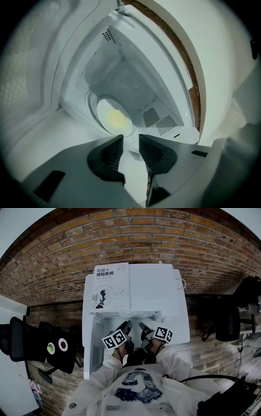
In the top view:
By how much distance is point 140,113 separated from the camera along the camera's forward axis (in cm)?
35.5

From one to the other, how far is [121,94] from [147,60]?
0.28m

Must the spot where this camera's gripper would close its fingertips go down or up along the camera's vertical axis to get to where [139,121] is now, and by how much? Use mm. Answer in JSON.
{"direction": "down", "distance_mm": 36}

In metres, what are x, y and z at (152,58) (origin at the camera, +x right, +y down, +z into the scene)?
(0.034, -0.071, 0.080)

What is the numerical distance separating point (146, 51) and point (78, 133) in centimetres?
23.2

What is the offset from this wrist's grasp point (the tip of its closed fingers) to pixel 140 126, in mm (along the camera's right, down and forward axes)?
(37, 52, 176)

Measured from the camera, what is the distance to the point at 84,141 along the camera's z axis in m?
0.12

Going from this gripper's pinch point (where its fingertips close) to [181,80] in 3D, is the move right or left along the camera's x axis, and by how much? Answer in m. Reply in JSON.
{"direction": "right", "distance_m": 0.085}

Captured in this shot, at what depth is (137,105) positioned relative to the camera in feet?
1.27

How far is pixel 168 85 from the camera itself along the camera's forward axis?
0.10m

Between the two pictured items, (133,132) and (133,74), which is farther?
(133,74)

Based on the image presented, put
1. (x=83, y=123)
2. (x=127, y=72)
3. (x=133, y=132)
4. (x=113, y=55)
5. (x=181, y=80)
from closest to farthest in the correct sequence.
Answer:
(x=181, y=80) → (x=83, y=123) → (x=113, y=55) → (x=133, y=132) → (x=127, y=72)

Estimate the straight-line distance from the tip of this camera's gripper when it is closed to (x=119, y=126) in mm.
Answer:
103

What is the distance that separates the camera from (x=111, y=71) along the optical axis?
0.30m

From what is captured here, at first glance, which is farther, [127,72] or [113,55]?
[127,72]

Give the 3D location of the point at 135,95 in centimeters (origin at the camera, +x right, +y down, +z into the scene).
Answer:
(2.9, -5.4, 36.0)

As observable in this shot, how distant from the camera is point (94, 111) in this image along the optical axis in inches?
6.31

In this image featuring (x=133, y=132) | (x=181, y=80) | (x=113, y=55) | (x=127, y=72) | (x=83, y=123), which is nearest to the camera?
(x=181, y=80)

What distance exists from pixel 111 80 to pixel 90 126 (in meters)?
0.27

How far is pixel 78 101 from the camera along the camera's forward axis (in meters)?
0.14

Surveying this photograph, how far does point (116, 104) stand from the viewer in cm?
26.0

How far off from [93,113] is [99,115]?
20 mm

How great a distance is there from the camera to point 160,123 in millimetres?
217

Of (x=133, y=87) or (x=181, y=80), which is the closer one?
(x=181, y=80)

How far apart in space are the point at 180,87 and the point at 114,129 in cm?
19.8

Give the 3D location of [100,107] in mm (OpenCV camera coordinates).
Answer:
(-99, 11, 189)

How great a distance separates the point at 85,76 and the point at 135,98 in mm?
275
